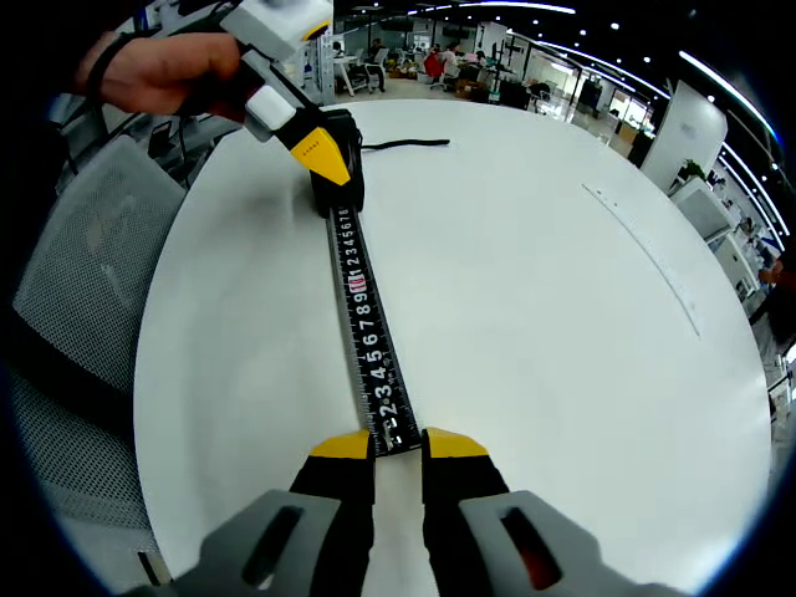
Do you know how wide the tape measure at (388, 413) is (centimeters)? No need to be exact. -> About 2cm, judging by the image.
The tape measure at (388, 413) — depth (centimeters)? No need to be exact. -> About 12cm.
